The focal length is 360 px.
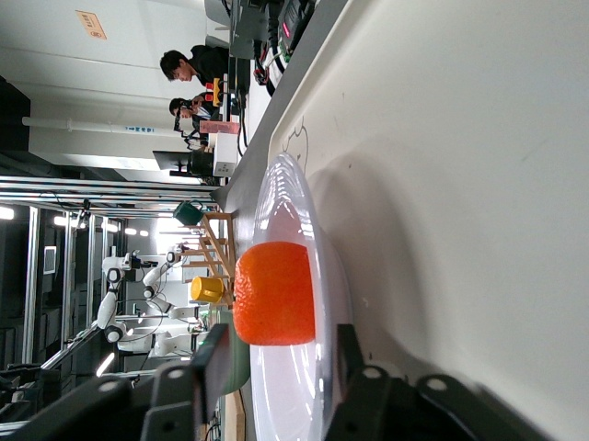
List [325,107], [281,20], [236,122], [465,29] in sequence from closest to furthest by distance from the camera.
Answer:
[465,29]
[325,107]
[281,20]
[236,122]

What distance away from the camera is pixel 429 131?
0.431ft

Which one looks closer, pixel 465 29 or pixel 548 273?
pixel 548 273

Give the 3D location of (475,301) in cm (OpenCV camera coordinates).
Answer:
(5.3, 2.4, 10.5)

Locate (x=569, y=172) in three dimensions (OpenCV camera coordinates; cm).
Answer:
(6.1, -1.1, 7.9)

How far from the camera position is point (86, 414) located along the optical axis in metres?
0.098

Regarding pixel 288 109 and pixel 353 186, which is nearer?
pixel 353 186

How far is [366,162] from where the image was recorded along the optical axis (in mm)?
181

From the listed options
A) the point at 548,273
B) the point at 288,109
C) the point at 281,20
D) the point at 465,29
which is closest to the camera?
the point at 548,273

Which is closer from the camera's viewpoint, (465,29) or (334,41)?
(465,29)

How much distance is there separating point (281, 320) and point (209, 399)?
82 millimetres

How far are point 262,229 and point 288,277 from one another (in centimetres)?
9.9

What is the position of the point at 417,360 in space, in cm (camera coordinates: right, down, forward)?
(4.5, 5.2, 13.2)

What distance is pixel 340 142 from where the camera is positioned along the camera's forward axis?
8.62 inches

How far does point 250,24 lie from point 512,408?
1.644 feet

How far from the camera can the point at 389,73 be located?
162 millimetres

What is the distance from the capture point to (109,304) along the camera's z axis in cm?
244.2

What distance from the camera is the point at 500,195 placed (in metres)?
0.098

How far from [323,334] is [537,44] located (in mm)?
111

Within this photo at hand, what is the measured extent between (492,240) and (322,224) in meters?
0.148

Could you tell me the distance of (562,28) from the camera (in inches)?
3.24

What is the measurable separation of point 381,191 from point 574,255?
3.65 inches

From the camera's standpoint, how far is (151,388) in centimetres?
11.4
